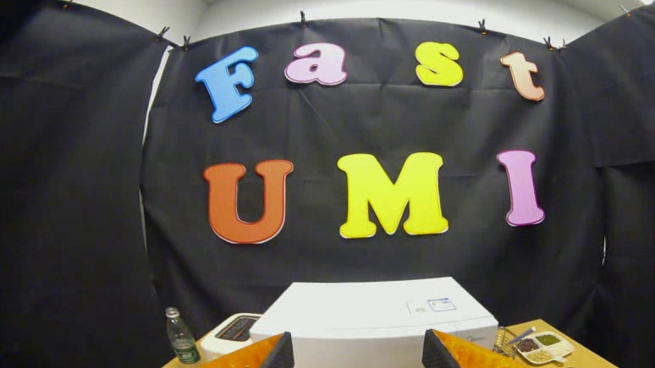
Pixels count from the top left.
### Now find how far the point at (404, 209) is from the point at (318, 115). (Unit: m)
approx. 0.456m

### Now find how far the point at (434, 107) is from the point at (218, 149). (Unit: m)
approx. 0.765m

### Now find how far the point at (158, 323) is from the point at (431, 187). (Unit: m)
approx. 1.130m

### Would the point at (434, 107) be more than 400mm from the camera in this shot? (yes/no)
yes

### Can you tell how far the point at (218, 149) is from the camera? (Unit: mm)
approx. 893mm

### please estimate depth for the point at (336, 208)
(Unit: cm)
approx. 84.3cm

